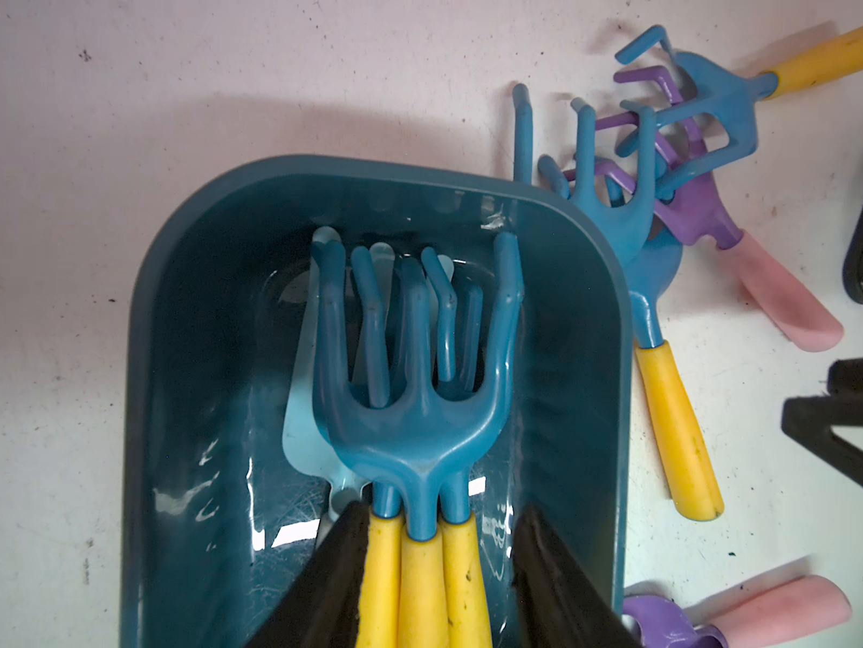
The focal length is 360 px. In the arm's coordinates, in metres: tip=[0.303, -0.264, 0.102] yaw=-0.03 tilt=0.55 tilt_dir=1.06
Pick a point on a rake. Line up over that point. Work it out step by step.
Rake: at (413, 433)
Going straight down, the gripper lands at: (405, 458)
Gap right in the picture ≈ 0.003 m
Gap up in the picture ≈ 0.009 m
Picture right, in the arm's axes = (cos(yaw), sin(yaw)) = (cos(-0.03), sin(-0.03)) = (1.000, -0.030)
Picture up, in the arm's axes = (-sin(yaw), cos(yaw)) = (0.030, 1.000)
Move = gap right · picture right + gap up · picture up = 0.003 · (1.000, -0.030) + 0.009 · (0.030, 1.000) = (0.003, 0.009) m
Target = tip + move = (0.303, -0.264) + (0.003, 0.009) = (0.306, -0.255) m
Distance to move = √(0.003² + 0.009²) = 0.009 m
Lined up already (within 0.02 m)? 0.009 < 0.02, so yes
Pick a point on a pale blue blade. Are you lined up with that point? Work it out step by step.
Pale blue blade: at (306, 443)
Going straight down, the gripper lands at: (405, 458)
Gap right in the picture ≈ -0.039 m
Gap up in the picture ≈ -0.002 m
Picture right, in the arm's axes = (cos(yaw), sin(yaw)) = (cos(-0.03), sin(-0.03)) = (1.000, -0.030)
Picture up, in the arm's axes = (-sin(yaw), cos(yaw)) = (0.030, 1.000)
Move = gap right · picture right + gap up · picture up = -0.039 · (1.000, -0.030) + (-0.002) · (0.030, 1.000) = (-0.039, -0.001) m
Target = tip + move = (0.303, -0.264) + (-0.039, -0.001) = (0.264, -0.265) m
Distance to move = √((-0.039)² + (-0.001)²) = 0.039 m
Lined up (within 0.02 m)? 0.039 ≥ 0.02, so no
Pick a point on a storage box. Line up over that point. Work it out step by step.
Storage box: at (182, 392)
Going straight down, the gripper lands at: (405, 458)
Gap right in the picture ≈ -0.074 m
Gap up in the picture ≈ 0.029 m
Picture right, in the arm's axes = (cos(yaw), sin(yaw)) = (cos(-0.03), sin(-0.03)) = (1.000, -0.030)
Picture up, in the arm's axes = (-sin(yaw), cos(yaw)) = (0.030, 1.000)
Move = gap right · picture right + gap up · picture up = -0.074 · (1.000, -0.030) + 0.029 · (0.030, 1.000) = (-0.073, 0.031) m
Target = tip + move = (0.303, -0.264) + (-0.073, 0.031) = (0.230, -0.233) m
Distance to move = √((-0.073)² + 0.031²) = 0.079 m
Lined up already (within 0.02 m)? 0.079 ≥ 0.02, so no
